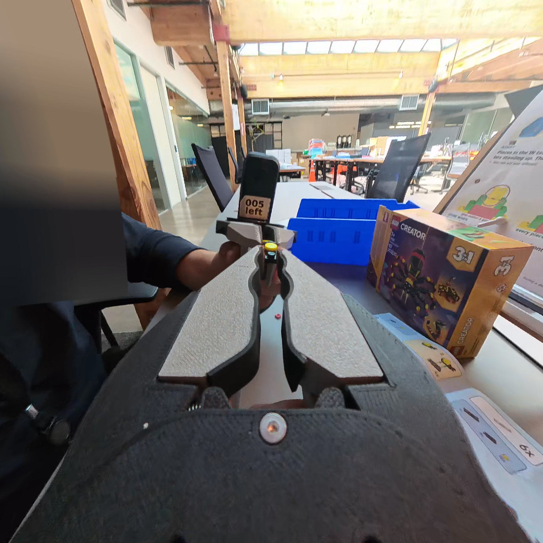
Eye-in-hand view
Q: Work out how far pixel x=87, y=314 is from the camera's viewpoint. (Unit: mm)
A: 524
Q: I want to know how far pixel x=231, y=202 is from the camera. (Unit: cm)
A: 122.5
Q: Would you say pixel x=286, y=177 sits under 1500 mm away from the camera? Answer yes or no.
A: no
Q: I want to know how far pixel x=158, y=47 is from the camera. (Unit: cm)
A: 410.8
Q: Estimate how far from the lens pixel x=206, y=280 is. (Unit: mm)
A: 360
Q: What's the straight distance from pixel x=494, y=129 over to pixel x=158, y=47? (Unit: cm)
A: 671.2
